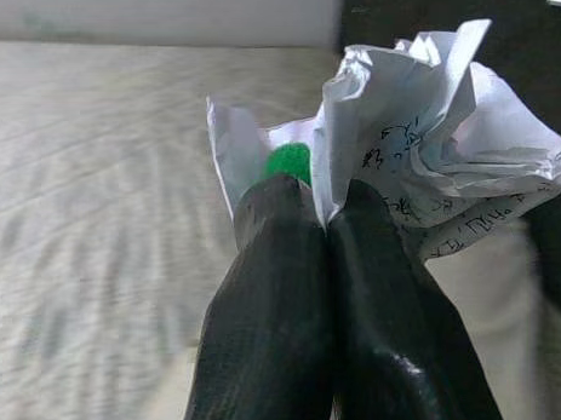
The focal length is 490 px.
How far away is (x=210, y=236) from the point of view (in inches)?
28.18

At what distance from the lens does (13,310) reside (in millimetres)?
578

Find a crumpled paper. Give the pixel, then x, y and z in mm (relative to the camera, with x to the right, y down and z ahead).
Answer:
(431, 148), at (34, -14, 109)

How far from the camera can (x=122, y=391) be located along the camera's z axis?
51.4 centimetres

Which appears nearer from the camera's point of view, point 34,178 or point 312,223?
point 312,223

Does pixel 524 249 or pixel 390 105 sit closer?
pixel 390 105

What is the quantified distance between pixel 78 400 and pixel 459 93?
51.2 cm

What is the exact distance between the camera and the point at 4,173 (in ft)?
2.58

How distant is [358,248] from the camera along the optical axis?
0.07m

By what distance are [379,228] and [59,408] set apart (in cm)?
51.6

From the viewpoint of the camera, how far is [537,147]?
0.11 meters

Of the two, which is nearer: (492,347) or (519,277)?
(492,347)

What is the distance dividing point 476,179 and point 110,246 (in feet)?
2.09

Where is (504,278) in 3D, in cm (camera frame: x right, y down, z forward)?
(22.2, 6.8, 49.8)

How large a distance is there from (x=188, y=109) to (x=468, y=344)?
1.00 meters

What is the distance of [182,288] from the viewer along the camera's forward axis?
0.63 meters

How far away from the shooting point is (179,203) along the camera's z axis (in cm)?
77.0

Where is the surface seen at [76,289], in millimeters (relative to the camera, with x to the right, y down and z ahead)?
(-252, 99, 613)
